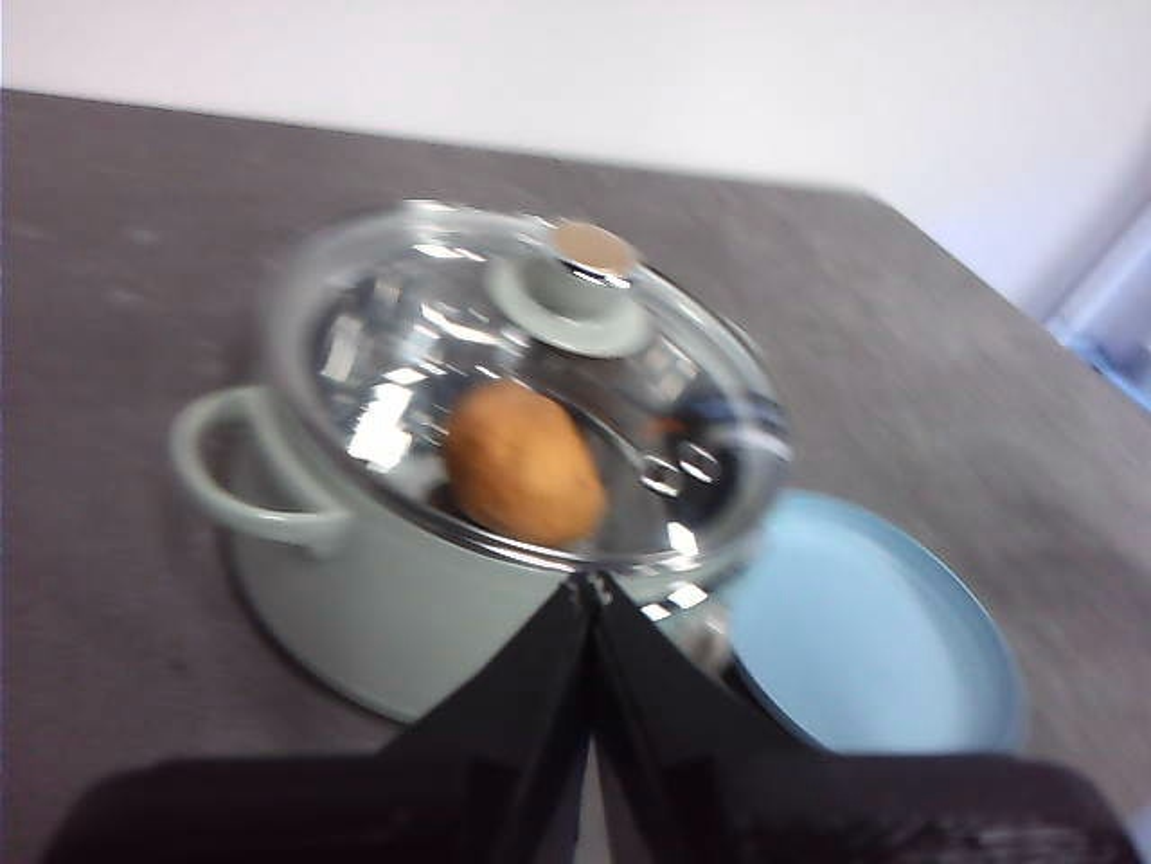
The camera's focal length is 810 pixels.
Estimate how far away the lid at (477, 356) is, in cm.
34.1
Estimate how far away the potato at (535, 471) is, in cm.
39.1
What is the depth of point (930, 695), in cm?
47.5
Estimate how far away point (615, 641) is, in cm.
10.5
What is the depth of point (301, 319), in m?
0.324
